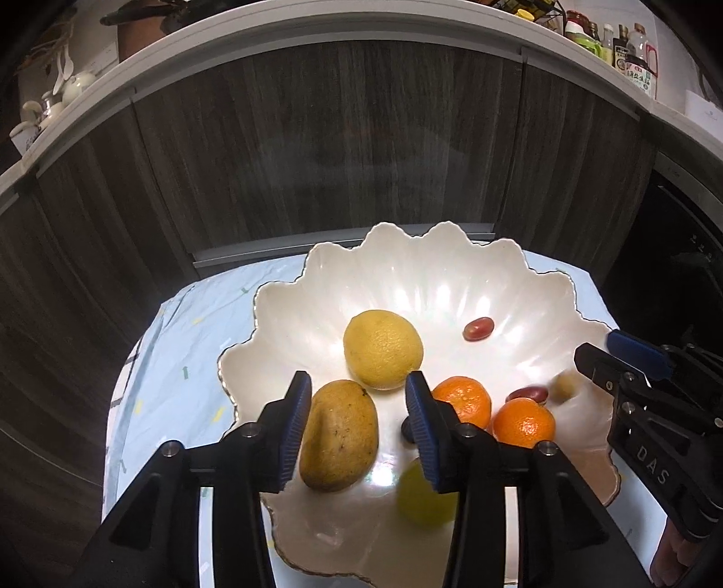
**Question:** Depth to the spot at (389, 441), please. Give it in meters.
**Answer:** approximately 0.178 meters

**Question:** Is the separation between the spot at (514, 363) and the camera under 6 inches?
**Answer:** no

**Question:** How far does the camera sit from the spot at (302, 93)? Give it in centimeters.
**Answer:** approximately 27.8 centimeters

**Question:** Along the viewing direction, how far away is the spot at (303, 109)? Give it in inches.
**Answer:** approximately 11.7 inches

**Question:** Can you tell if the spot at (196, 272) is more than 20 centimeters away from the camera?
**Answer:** yes

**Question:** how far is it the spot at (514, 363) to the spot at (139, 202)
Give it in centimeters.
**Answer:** approximately 58.1 centimeters

